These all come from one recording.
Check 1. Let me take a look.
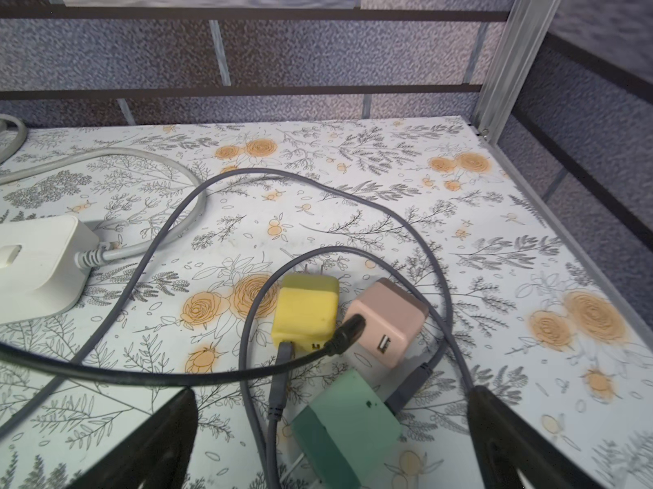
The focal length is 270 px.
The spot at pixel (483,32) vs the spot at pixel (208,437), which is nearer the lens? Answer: The spot at pixel (208,437).
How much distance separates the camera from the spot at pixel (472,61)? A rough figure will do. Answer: 40 centimeters.
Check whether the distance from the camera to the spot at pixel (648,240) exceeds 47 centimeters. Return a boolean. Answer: False
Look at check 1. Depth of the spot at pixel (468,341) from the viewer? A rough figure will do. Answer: 19 centimeters.
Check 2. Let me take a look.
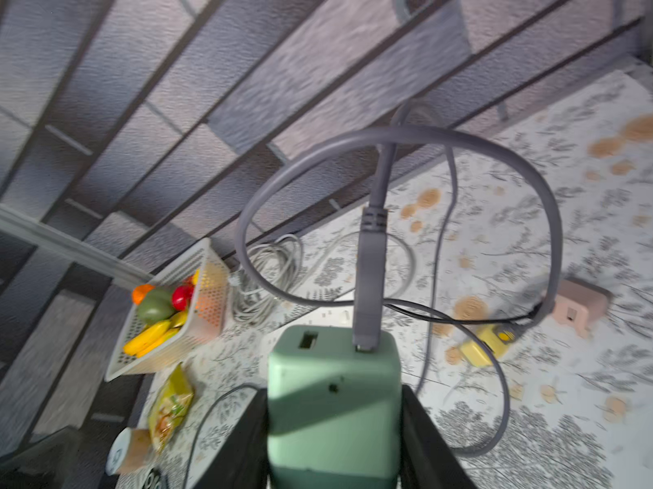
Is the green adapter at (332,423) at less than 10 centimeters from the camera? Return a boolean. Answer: True
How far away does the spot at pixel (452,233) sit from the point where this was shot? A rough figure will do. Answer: 42 centimeters.
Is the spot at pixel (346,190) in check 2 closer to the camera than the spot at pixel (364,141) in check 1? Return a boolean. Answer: False
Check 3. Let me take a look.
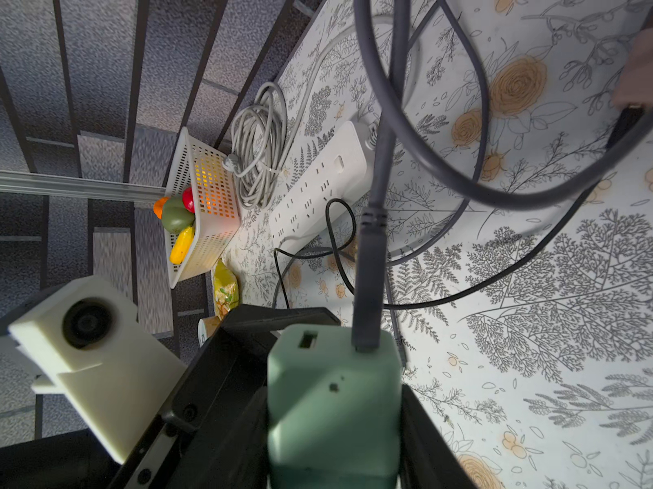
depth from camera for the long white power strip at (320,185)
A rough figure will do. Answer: 36 centimeters.
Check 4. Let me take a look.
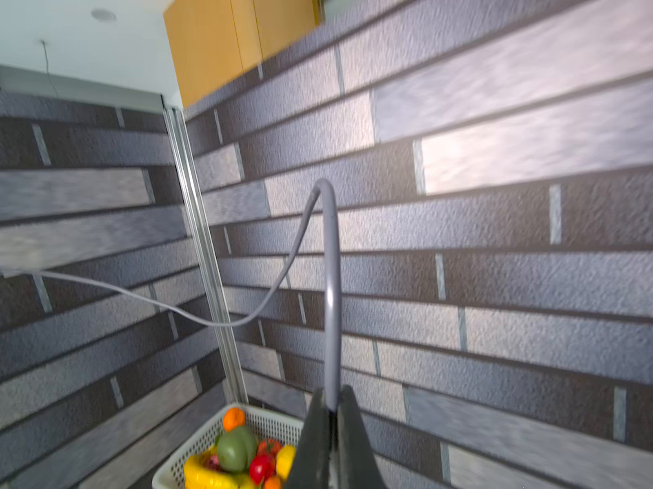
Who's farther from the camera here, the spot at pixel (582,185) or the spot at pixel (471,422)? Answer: The spot at pixel (471,422).
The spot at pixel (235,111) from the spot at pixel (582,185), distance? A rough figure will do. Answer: 66 centimeters.
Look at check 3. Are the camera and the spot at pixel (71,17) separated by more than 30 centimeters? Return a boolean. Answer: True
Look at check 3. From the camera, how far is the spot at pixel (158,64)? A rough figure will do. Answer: 49 centimeters.
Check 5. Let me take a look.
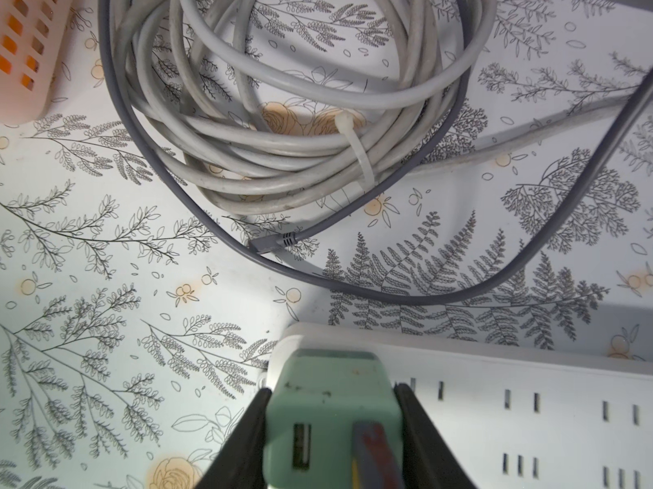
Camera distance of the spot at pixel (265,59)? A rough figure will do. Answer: 17 centimeters.
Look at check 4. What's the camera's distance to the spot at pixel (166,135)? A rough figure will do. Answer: 76 centimeters.
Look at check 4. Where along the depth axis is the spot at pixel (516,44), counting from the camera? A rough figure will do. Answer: 35 centimeters.
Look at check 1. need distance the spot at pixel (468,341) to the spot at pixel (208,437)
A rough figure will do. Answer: 18 centimeters.
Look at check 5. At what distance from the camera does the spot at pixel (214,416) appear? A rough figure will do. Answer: 15 centimeters.
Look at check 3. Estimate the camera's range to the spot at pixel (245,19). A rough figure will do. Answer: 44 centimeters.
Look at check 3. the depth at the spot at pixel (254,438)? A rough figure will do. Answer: 7 centimeters.
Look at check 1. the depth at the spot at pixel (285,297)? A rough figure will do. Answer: 18 centimeters.
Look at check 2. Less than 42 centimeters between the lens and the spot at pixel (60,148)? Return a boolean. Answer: False
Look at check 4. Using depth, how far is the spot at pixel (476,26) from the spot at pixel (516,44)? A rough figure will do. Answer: 6 centimeters.
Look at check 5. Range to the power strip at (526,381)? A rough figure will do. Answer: 11 centimeters.
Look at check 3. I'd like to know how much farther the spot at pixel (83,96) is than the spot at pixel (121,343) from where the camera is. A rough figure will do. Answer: 38 centimeters.
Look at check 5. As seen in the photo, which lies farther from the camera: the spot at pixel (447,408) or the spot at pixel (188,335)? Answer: The spot at pixel (188,335).
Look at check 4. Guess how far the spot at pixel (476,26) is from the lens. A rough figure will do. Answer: 37 centimeters.
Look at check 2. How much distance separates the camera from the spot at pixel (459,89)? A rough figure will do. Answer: 45 centimeters.
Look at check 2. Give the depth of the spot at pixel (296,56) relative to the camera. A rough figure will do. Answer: 43 centimeters.
